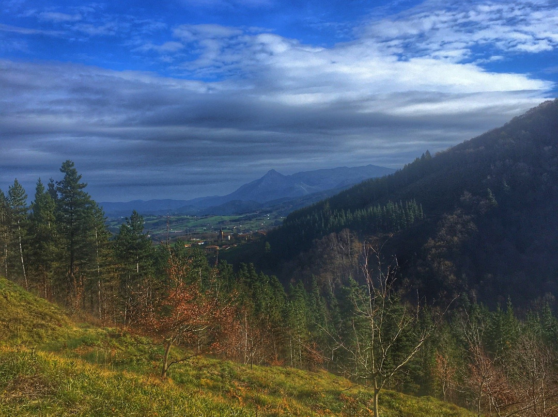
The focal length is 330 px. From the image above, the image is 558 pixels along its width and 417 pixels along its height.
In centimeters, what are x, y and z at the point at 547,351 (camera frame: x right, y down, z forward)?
(1678, 894, 2045)

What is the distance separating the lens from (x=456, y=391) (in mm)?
40688

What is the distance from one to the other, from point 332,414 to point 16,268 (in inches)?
1445

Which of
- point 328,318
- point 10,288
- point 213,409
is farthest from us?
point 328,318

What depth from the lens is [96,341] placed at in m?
17.9

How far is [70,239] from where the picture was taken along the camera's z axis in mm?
34562

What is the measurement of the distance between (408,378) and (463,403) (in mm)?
7285

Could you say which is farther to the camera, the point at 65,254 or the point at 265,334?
the point at 265,334

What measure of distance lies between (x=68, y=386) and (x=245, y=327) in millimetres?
30781

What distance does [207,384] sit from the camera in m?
15.5

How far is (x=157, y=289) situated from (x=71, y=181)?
69.4ft

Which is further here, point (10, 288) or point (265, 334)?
point (265, 334)

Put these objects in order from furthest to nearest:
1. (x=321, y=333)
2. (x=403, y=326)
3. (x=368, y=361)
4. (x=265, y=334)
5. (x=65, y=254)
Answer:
(x=321, y=333)
(x=265, y=334)
(x=65, y=254)
(x=368, y=361)
(x=403, y=326)

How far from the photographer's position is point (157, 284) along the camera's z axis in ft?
72.5

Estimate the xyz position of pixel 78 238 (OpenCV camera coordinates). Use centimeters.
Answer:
(-2086, 309, 3416)

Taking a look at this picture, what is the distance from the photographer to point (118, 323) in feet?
97.9

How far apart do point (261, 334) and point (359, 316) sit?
34.2 m

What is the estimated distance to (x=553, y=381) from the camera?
72.7 ft

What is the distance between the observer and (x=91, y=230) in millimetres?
35031

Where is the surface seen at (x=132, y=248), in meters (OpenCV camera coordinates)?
(-16.00, 4.36, 35.69)

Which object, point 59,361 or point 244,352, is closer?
point 59,361

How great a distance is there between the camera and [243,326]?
38938 millimetres

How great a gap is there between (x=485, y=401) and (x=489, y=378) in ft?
54.3
